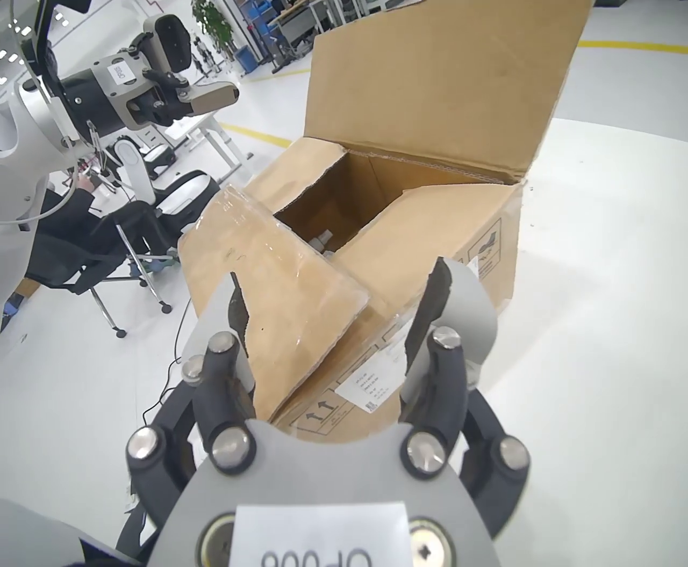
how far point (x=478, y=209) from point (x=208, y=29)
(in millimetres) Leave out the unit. 6923
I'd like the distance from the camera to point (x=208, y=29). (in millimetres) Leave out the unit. 4623
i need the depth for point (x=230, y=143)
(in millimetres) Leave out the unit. 1944
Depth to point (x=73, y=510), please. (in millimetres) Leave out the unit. 1150
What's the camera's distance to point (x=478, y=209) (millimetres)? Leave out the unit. 164
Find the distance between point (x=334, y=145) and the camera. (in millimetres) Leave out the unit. 295
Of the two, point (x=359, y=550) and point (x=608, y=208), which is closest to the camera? point (x=359, y=550)
